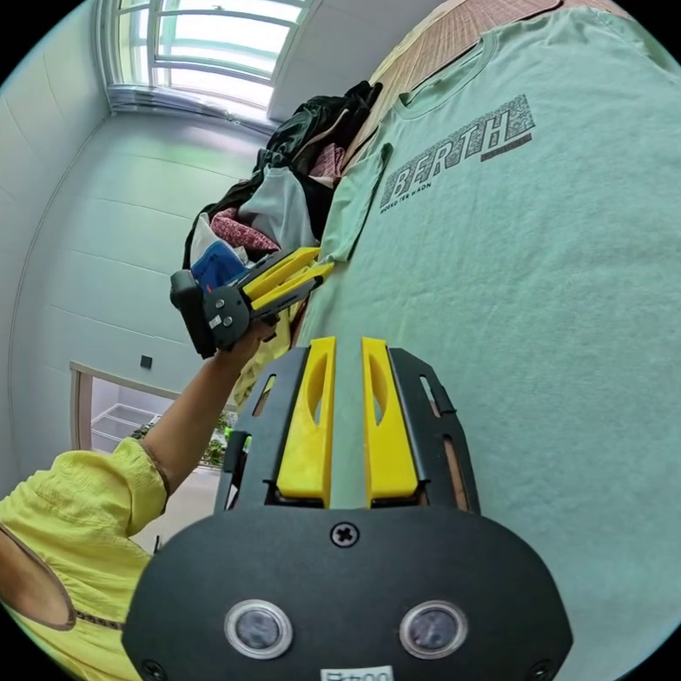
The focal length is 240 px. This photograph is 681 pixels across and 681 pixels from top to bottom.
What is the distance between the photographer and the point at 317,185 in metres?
0.56

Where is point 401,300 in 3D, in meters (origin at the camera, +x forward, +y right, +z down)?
(0.219, 0.057, -0.037)

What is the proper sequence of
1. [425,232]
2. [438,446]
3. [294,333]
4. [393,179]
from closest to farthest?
[438,446] < [425,232] < [393,179] < [294,333]

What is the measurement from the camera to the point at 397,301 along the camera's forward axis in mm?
226

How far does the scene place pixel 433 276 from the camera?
18.8 cm

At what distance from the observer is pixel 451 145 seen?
0.660ft

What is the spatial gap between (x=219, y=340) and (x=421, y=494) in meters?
0.28

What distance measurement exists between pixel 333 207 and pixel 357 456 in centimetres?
46.2

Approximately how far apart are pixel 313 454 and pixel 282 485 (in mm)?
13

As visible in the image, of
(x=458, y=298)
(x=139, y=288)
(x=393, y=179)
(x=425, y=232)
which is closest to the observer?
(x=458, y=298)

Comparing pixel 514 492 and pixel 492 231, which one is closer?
pixel 514 492

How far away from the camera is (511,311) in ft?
0.39

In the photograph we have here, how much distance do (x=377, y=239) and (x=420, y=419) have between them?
27.4 centimetres

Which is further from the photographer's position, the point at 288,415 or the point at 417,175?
the point at 417,175

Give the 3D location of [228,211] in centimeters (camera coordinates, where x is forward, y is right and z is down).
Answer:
(68.3, -36.6, -42.1)

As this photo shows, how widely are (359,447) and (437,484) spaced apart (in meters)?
0.15

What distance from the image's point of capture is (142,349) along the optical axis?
1798 mm

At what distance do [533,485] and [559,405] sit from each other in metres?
0.04

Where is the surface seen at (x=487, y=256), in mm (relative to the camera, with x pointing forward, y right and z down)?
(143, 100, -58)

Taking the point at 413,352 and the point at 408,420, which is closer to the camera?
the point at 408,420

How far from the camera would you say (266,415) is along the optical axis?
8.0cm

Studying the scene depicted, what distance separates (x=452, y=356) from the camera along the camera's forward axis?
0.493 feet

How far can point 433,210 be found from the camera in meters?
0.21
